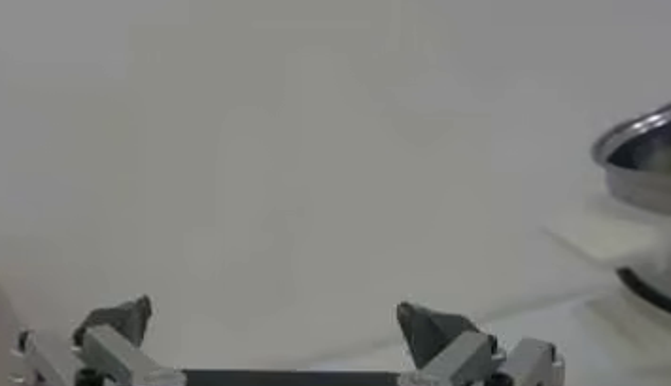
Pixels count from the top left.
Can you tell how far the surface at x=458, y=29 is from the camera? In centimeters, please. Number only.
66.5
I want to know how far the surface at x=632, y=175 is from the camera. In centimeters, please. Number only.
34.7
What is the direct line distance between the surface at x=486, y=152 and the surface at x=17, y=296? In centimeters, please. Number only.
56.6
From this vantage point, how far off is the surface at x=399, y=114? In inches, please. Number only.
26.8
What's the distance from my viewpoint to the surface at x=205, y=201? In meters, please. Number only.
0.692
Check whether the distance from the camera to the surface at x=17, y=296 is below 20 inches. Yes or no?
no
